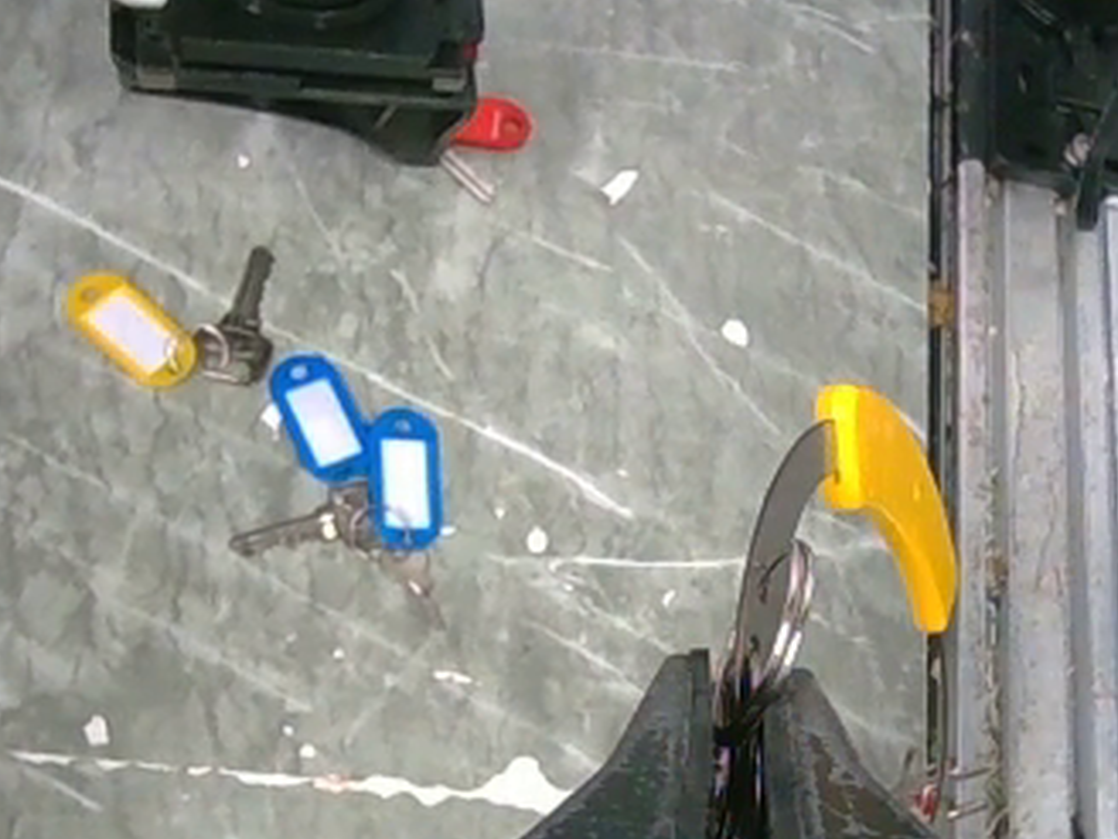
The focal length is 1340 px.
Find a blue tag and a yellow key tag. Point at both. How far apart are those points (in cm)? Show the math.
Blue tag: at (403, 438), depth ≈ 43.6 cm
Yellow key tag: at (107, 308), depth ≈ 43.1 cm
Gap across the image ≈ 10.4 cm
Depth gap = 43.6 - 43.1 = 0.5 cm
Distance = sqrt(gap across the image^2 + depth gap^2) = sqrt(10.4^2 + 0.5^2) = 10.4 cm
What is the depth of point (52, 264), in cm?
43.5
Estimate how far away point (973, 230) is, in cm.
51.7
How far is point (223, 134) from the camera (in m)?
0.465
